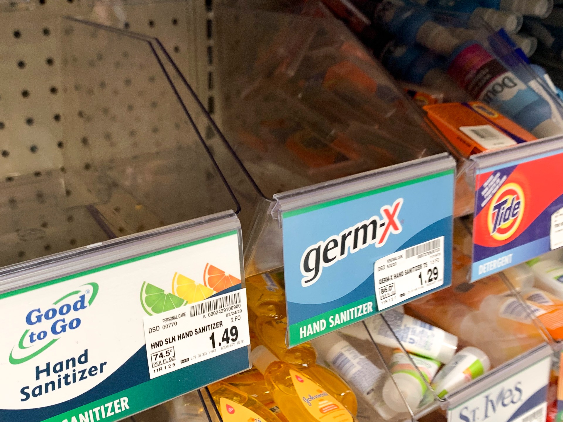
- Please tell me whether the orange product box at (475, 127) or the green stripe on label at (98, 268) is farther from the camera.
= orange product box
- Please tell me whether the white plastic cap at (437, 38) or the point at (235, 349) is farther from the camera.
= white plastic cap at (437, 38)
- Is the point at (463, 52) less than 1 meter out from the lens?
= Yes
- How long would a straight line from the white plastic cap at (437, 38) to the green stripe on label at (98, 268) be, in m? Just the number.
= 0.373
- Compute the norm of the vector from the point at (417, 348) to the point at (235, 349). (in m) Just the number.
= 0.208
